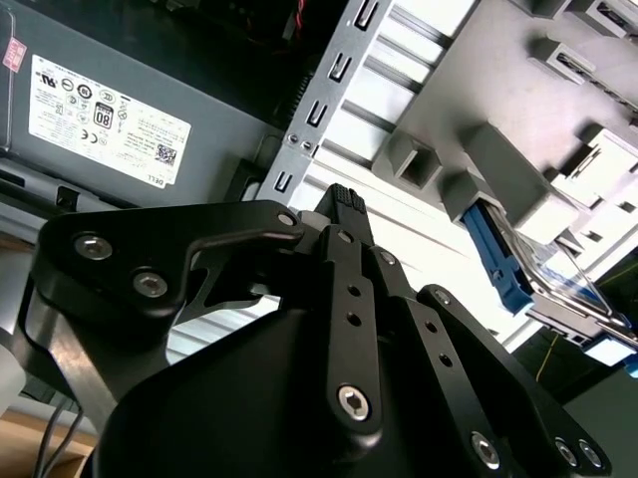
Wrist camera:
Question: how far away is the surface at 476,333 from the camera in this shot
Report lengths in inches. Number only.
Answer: 4.2

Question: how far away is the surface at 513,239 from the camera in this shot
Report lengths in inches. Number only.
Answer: 11.7

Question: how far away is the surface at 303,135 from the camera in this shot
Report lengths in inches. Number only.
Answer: 7.2

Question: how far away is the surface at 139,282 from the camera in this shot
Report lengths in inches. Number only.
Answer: 2.9

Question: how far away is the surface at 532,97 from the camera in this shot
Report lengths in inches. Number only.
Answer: 12.8

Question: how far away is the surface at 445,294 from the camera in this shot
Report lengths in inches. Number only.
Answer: 4.8

